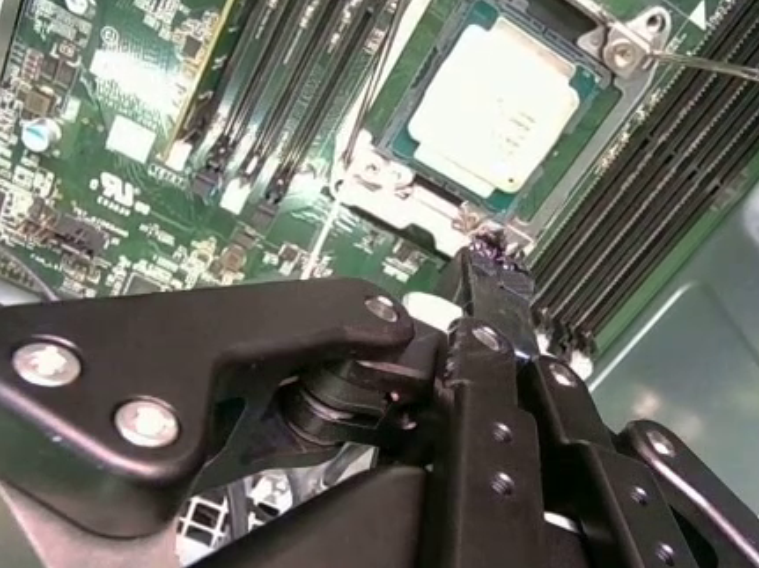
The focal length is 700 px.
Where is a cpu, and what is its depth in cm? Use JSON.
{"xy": [497, 97], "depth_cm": 21.2}
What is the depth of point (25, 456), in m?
0.065
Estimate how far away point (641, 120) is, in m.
0.224
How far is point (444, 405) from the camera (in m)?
0.102
